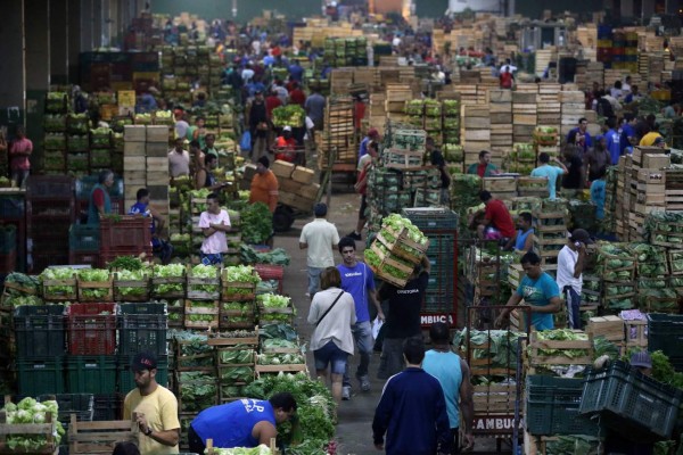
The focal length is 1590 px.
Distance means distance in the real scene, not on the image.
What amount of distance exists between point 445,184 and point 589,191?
3463 mm

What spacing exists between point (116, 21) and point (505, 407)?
53.5m

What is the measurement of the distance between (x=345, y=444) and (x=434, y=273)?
14.5 feet

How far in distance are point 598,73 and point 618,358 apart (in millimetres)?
33634

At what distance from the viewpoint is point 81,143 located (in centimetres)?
2602

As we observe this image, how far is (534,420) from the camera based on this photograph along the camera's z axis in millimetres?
12922

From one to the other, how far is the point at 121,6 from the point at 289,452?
60.0 meters

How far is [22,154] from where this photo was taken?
27672mm

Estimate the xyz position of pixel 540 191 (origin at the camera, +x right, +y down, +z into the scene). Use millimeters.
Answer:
(2911, -526, 23359)

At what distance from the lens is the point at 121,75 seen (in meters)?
40.9

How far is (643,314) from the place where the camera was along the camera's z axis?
15891 mm

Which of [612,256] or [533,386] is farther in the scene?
[612,256]

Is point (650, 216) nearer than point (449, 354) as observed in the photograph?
No

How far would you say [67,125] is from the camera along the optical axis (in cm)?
2616

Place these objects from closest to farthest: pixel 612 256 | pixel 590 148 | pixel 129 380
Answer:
1. pixel 129 380
2. pixel 612 256
3. pixel 590 148

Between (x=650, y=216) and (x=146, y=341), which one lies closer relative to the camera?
(x=146, y=341)

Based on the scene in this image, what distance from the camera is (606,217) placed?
2438cm

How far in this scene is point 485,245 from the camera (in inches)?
824

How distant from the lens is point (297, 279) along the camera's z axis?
24125 mm

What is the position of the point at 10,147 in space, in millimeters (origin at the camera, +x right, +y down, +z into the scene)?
(-5780, -1403, 27859)

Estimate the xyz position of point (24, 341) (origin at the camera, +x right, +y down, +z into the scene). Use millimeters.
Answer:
(-2729, 985, 13719)

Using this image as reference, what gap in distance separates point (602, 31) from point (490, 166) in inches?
1266

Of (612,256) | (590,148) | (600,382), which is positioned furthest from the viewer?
(590,148)
